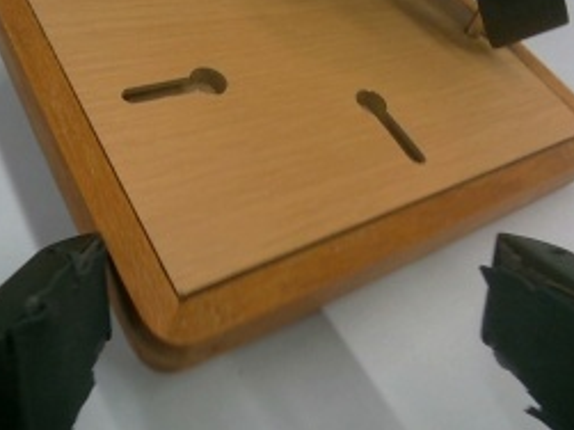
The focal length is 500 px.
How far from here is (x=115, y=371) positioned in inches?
4.57

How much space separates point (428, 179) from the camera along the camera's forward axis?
0.471 ft

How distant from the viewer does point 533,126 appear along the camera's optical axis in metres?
0.167

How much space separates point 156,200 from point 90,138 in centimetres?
2.4

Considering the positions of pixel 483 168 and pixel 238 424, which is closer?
pixel 238 424

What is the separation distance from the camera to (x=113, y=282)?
98mm

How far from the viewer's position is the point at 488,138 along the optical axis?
159mm

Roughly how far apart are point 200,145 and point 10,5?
0.070m

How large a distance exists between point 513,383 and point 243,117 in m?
0.106

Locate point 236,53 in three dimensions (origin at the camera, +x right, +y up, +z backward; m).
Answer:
(-0.015, 0.049, -0.151)

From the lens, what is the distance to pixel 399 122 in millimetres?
153

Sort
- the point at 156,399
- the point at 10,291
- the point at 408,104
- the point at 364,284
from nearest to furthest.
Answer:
the point at 10,291 → the point at 156,399 → the point at 364,284 → the point at 408,104

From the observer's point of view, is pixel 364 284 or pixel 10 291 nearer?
pixel 10 291

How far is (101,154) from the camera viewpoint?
0.396 ft

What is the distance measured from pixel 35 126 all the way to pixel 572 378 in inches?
5.17

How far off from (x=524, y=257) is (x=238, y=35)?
0.108m

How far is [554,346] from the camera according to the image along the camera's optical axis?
7.9 centimetres

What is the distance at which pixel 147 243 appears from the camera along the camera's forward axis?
0.111 metres

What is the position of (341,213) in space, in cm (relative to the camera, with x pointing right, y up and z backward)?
(1.4, 0.0, -12.9)

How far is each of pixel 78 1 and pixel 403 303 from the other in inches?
5.16

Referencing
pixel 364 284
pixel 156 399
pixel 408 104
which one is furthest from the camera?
pixel 408 104

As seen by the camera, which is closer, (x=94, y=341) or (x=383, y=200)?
(x=94, y=341)

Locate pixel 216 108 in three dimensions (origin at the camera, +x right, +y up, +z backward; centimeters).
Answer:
(-2.0, 2.9, -13.8)
